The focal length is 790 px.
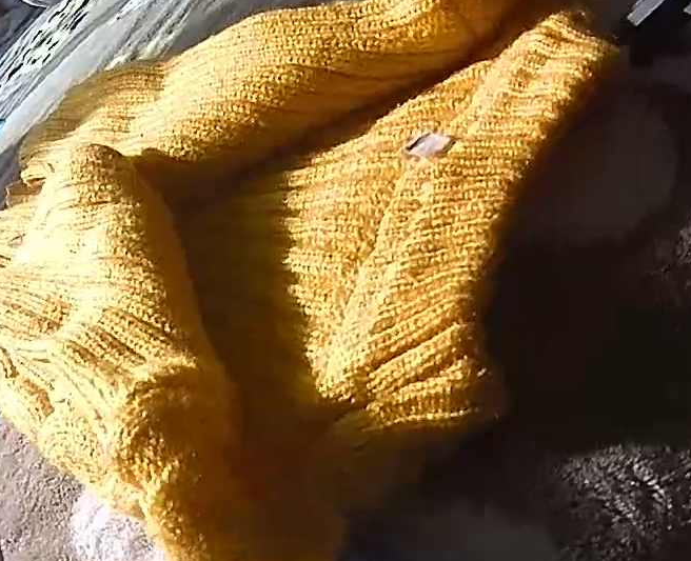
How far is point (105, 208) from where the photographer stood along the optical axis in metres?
0.202

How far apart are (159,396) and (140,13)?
516 mm

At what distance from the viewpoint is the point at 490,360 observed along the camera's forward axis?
0.138 metres

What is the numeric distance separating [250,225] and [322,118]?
3.8 cm

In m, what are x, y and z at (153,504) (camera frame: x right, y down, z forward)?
(-0.032, 0.038, 0.126)

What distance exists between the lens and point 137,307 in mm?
165

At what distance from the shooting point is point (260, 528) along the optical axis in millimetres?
131

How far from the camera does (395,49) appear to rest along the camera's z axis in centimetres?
20.4

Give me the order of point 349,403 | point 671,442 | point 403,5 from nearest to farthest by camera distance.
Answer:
point 671,442 < point 349,403 < point 403,5

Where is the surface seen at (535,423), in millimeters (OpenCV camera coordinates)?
(34, 24, 135)

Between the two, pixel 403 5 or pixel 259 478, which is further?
pixel 403 5

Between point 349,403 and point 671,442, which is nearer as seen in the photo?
point 671,442

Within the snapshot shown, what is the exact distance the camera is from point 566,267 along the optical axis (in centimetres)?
15.3

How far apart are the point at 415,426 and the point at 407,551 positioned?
0.022m

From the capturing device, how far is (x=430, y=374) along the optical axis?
0.449 feet

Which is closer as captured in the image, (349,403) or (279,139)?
(349,403)

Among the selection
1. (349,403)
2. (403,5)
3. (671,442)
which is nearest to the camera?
(671,442)

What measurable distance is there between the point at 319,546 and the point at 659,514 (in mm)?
58

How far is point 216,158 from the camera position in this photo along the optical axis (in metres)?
0.225

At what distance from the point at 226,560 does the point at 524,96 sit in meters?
0.112

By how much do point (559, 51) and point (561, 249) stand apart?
0.156 feet

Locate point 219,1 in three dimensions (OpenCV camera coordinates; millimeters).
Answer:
(-66, -163, 432)

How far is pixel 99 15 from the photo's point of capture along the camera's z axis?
0.722 metres
